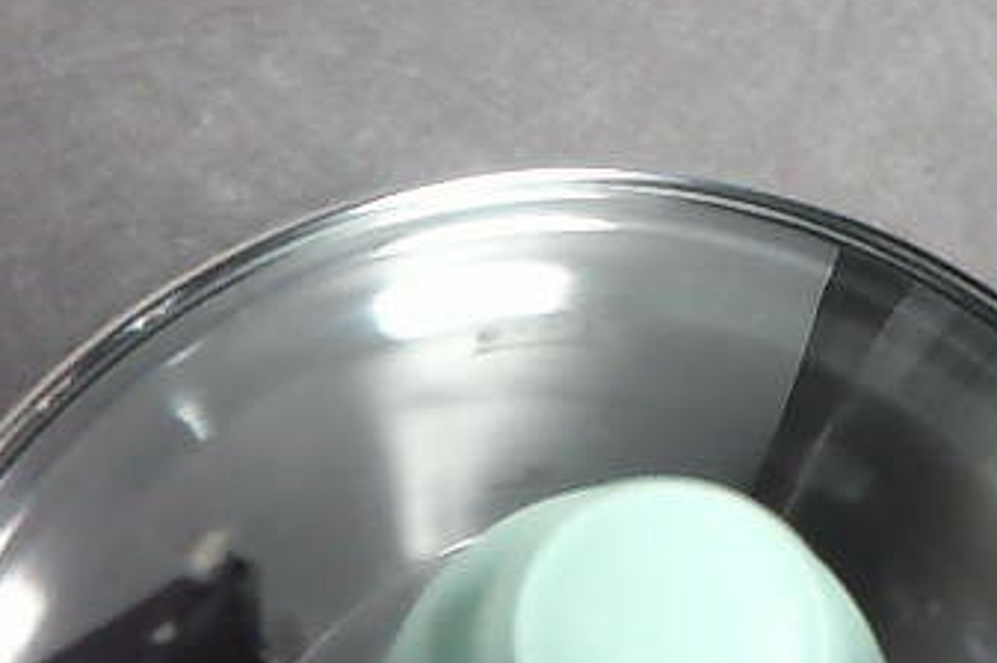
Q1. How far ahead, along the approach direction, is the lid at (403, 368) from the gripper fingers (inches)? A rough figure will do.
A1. It's 2 inches.

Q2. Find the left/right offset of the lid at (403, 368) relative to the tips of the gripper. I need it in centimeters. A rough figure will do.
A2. It comes to 4 centimeters to the left.

